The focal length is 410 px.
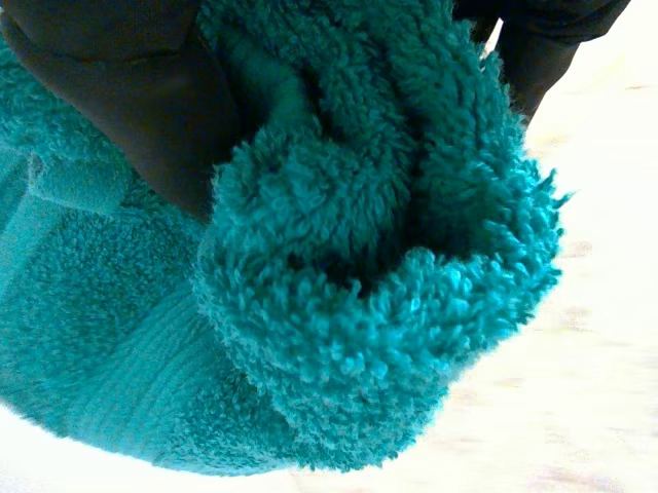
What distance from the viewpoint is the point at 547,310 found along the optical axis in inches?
18.72

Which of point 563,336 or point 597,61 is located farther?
point 597,61

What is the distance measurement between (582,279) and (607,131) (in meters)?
0.209

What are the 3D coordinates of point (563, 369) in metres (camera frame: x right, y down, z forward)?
(0.268, 0.142, 0.451)

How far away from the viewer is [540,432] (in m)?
0.436

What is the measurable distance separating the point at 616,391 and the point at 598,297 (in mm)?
103

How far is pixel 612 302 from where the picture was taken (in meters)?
0.461

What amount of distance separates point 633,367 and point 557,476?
143 millimetres

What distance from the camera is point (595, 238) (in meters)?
0.489

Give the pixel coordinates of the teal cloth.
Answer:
(339, 299)

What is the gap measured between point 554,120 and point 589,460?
0.421 m

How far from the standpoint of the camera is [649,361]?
0.434 meters

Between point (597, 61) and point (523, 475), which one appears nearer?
point (523, 475)

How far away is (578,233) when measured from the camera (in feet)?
1.627

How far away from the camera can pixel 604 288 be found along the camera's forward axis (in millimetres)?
469

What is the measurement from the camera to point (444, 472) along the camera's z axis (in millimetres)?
445

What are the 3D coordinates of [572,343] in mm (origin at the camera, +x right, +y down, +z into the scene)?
(281, 115, 457)

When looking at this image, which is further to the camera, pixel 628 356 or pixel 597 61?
pixel 597 61
